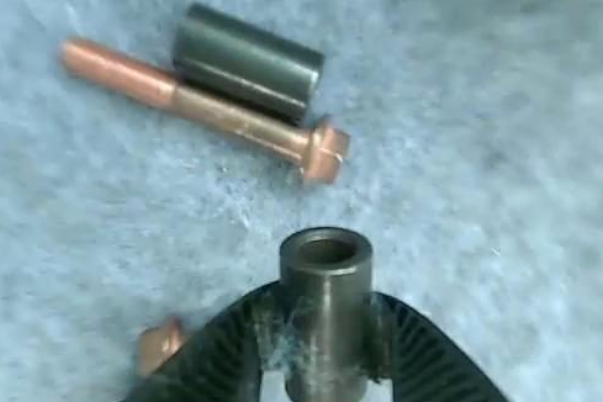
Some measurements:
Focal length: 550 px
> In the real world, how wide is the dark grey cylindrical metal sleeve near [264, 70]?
18 millimeters
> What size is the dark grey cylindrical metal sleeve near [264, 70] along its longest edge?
33 millimeters
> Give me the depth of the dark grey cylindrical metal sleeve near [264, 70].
130 millimeters
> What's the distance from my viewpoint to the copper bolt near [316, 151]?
135 millimeters
